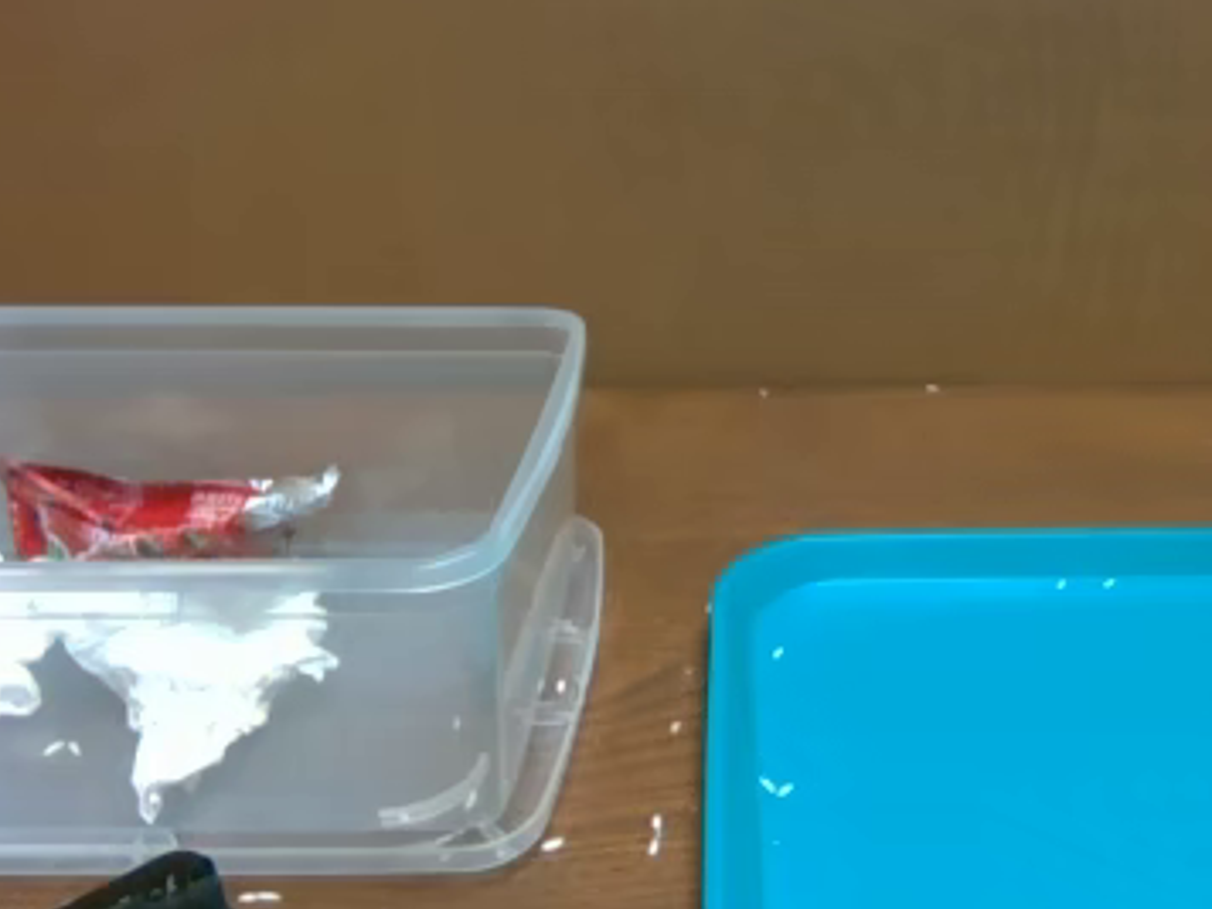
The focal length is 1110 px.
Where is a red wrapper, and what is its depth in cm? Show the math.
Pixel: (86, 515)
Endpoints: (13, 507), (299, 518)
Size in pixels = √((299 − 13)² + (518 − 507)²) = 286 px
Actual size ≈ 11.2 cm
Depth = focal length × actual size / size in pixels = 1110 × 11.2 / 286 = 43.5 cm
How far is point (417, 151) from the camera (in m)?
0.551
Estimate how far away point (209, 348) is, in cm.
42.0
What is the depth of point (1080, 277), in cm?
59.7
